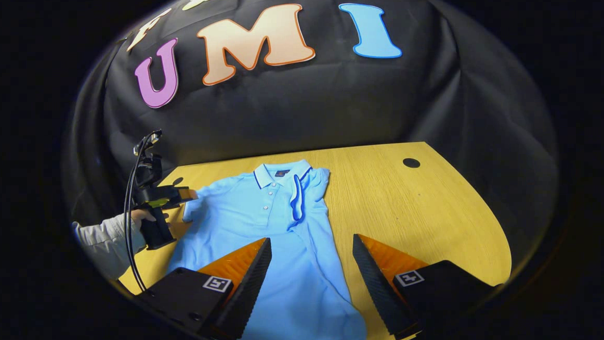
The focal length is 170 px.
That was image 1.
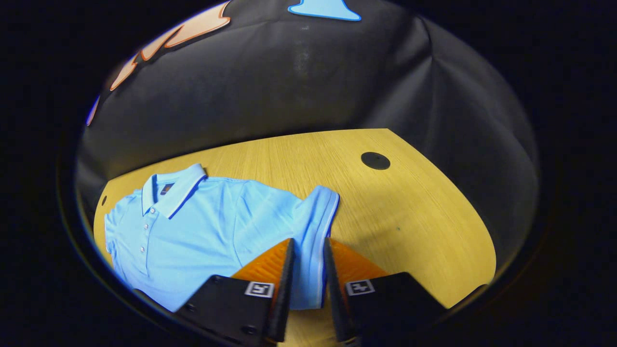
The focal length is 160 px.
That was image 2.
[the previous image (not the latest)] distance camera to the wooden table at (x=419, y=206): 0.288 m
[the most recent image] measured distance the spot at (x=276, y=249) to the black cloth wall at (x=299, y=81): 0.310 m
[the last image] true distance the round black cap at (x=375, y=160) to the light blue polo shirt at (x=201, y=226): 0.292 m
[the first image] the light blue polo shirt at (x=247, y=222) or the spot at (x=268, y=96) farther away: the spot at (x=268, y=96)
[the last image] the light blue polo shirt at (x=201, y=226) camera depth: 0.151 m
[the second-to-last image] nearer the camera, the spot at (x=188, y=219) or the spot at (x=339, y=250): the spot at (x=339, y=250)
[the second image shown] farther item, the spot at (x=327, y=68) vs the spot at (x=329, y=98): the spot at (x=329, y=98)
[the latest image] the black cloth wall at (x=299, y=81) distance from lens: 0.246 m
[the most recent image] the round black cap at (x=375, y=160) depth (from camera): 0.252 m
